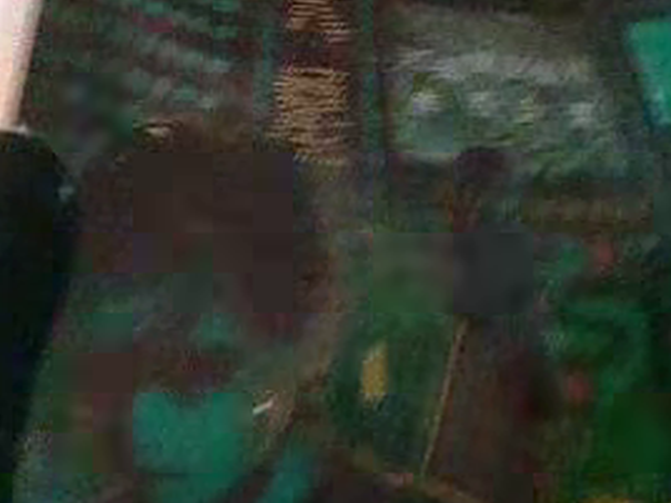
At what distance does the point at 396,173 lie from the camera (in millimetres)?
107

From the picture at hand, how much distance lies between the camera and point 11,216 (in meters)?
0.082

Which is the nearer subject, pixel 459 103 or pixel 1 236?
pixel 1 236

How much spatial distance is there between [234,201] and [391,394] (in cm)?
2.5

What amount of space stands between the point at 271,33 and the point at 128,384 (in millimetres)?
41

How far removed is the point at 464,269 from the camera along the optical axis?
105 millimetres

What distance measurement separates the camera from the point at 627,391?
0.105 meters

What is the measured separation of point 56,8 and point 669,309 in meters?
0.073

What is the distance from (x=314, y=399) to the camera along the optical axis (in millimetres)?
99

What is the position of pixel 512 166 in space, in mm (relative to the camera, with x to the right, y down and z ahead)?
(19, -9, 110)

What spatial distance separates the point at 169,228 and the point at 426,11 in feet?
0.131

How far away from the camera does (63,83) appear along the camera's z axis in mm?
103

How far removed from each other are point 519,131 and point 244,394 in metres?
0.042

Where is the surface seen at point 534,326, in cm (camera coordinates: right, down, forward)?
(2.0, 0.7, 10.5)

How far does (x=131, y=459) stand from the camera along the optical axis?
9.4 cm

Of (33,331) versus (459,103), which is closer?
(33,331)

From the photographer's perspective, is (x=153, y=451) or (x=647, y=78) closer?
(x=153, y=451)

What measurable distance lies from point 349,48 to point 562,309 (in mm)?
36

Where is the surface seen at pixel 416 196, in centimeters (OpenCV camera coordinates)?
(0.9, -0.6, 10.7)

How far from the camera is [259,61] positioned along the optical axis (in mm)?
108

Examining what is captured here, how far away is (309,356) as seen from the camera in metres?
0.100
